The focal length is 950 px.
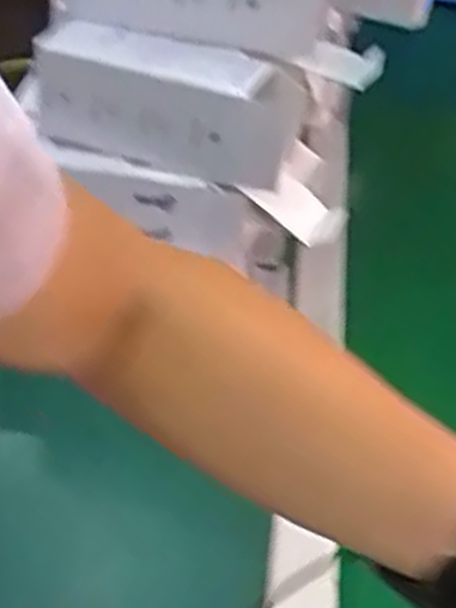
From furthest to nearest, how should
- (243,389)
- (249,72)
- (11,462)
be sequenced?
(249,72)
(11,462)
(243,389)

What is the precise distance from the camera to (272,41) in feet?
2.312

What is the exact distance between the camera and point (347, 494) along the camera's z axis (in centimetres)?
39.2

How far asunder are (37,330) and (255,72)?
1.228 feet

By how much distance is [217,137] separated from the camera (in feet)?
2.231

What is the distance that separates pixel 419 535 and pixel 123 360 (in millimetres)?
144

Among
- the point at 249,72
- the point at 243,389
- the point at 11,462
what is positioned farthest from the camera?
the point at 249,72

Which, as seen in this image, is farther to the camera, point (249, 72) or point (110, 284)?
point (249, 72)

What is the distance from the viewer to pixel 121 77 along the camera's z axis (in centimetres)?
69.4

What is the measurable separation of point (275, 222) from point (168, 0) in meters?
0.172

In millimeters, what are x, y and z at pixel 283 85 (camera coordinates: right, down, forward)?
(39, -158, 722)

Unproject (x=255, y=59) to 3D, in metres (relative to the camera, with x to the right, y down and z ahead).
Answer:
(0.019, -0.176, 0.716)

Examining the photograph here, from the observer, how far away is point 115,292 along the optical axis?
401 mm

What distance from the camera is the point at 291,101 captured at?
28.34 inches

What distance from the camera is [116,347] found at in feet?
1.336

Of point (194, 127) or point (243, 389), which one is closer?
point (243, 389)

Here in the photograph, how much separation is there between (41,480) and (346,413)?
316mm

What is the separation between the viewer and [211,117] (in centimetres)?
67.2

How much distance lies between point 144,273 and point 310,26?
0.355 m

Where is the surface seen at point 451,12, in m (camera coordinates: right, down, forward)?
(0.331, -0.431, 1.511)

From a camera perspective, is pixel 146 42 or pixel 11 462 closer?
pixel 11 462

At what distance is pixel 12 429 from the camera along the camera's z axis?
2.156 feet

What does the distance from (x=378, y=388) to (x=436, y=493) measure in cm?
5.1
